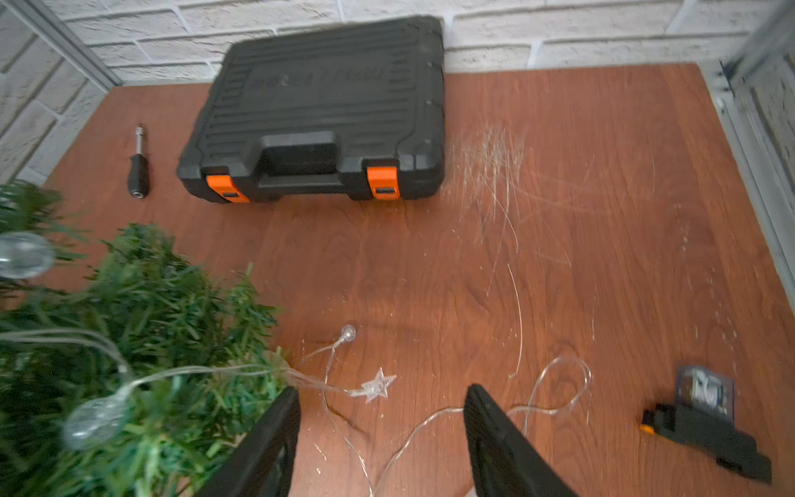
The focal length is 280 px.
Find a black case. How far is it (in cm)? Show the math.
Location: (324, 104)
Edge pixels: (200, 111), (443, 107)
Size in the image = sqrt((443 - 200)^2 + (111 - 107)^2) = 243 px
Physical size ≈ 35.6 cm
Distance = focal length * physical size / size in the image = 280 * 35.6 / 243 = 41.0 cm
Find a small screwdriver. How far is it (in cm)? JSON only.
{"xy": [139, 171], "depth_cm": 48.7}
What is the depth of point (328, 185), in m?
0.364
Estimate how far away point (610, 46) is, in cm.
42.1
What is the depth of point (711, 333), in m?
0.271
